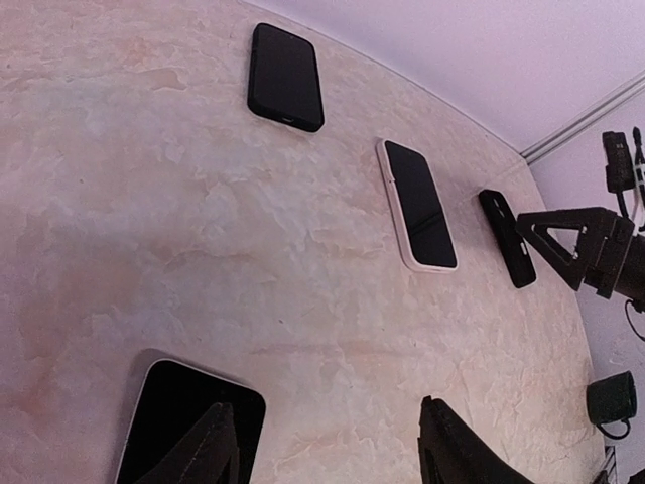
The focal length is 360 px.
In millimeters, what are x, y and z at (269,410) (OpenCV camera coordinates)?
(-33, 102, 198)

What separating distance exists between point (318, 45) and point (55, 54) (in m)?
0.316

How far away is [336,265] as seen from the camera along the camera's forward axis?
276 mm

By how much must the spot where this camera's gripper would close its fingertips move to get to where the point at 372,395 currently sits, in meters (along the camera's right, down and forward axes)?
(0.034, 0.061, 0.149)

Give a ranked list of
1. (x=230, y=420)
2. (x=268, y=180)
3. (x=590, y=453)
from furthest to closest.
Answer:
(x=590, y=453) > (x=268, y=180) > (x=230, y=420)

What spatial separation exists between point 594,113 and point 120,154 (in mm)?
931

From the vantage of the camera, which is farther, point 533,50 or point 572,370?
point 533,50

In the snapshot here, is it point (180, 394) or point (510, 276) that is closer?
point (180, 394)

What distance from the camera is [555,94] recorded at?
0.606 metres

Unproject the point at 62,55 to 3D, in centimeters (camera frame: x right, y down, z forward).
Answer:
(-21.0, -15.1, 20.5)

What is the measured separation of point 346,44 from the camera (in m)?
0.493

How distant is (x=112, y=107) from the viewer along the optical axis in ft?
0.715

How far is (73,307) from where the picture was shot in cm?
15.8

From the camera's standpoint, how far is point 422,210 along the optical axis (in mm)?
355

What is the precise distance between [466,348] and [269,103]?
0.298 m

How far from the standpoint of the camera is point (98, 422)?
141mm

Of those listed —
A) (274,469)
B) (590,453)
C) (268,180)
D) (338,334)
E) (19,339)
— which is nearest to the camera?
(19,339)

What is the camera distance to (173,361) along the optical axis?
0.588 feet

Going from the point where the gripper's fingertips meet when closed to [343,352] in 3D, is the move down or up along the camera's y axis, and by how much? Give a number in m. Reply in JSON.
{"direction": "down", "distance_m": 0.027}

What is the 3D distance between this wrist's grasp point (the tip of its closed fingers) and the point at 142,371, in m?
0.124

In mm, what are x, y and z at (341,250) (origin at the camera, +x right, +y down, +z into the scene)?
(14, 6, 285)

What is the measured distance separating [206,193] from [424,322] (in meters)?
0.214

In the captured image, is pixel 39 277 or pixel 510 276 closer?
pixel 39 277

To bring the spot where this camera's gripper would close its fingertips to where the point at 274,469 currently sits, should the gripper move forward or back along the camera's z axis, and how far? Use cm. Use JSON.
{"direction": "forward", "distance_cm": 8.8}

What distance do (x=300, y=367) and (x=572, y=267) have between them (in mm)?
220

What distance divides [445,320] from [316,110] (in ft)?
0.780

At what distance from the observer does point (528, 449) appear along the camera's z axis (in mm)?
324
